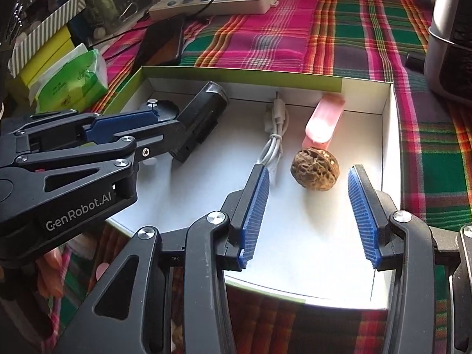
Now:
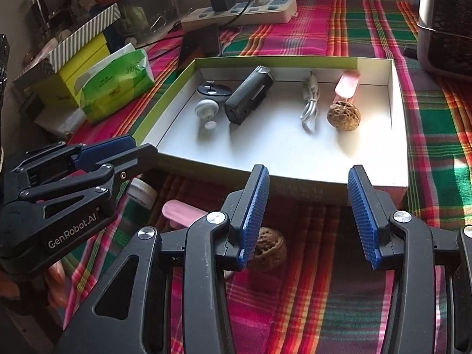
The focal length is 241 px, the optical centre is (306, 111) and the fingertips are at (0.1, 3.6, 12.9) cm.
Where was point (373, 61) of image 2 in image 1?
[365, 83]
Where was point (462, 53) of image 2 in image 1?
out of view
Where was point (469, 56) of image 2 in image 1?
out of view
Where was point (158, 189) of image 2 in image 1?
[98, 239]
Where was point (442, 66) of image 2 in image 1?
[457, 91]
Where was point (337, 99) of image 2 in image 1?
[307, 145]
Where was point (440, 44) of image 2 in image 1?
[459, 62]
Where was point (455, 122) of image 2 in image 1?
[466, 173]
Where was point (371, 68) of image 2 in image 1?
[361, 91]
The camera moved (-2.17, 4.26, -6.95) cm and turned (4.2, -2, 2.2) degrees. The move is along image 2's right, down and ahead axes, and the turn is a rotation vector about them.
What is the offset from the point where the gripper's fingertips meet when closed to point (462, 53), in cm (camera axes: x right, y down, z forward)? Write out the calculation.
Same point in image 1: out of view, so can't triangulate
Estimated depth ≈ 22.6 cm
Right of the camera ≈ 17.7 cm
Down from the camera ≈ -6.6 cm
Offset = (right, down, depth) − fingertips = (17.7, -6.6, 22.6) − (0.1, 3.6, 12.9) = (17.6, -10.2, 9.7) cm
Is that point where the fingertips would close? no
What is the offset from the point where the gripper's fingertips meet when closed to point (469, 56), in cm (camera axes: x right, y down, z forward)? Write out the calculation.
Same point in image 1: out of view, so can't triangulate
Estimated depth ≈ 22.4 cm
Right of the camera ≈ 18.6 cm
Down from the camera ≈ -6.3 cm
Offset = (right, down, depth) − fingertips = (18.6, -6.3, 22.4) − (0.1, 3.6, 12.9) = (18.5, -9.9, 9.5) cm
Is that point where the fingertips would close? no
